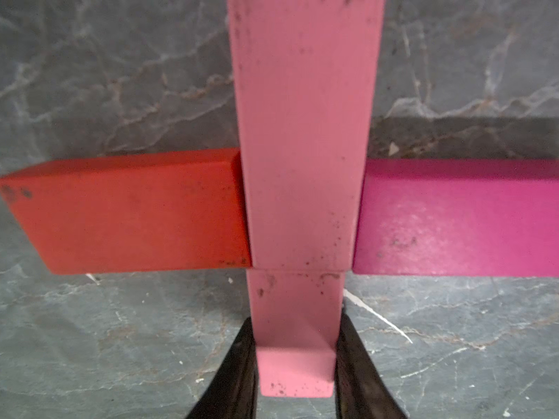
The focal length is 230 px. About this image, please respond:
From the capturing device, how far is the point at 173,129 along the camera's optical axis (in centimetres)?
6.7

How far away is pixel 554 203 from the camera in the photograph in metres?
0.051

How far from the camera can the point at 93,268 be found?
0.073m

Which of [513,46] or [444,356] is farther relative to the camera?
[444,356]

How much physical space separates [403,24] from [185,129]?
6.0 centimetres

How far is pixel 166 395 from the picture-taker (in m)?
0.129

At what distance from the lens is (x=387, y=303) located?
0.292ft

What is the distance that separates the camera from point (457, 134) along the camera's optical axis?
60mm

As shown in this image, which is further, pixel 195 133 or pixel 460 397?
pixel 460 397

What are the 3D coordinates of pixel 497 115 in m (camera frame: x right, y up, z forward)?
(0.058, 0.024, 0.057)

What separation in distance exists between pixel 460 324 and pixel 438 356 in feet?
0.066

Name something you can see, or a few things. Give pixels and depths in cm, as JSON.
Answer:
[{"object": "light pink building block", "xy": [296, 373], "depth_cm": 8.6}]

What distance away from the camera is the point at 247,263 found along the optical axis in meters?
0.067

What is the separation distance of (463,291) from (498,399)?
7.7 centimetres

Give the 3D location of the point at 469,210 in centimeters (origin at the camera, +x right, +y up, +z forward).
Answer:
(4.7, 0.0, 5.4)

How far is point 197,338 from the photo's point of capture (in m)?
0.106

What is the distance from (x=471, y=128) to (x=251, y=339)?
0.090 m

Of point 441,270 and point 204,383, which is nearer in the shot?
point 441,270
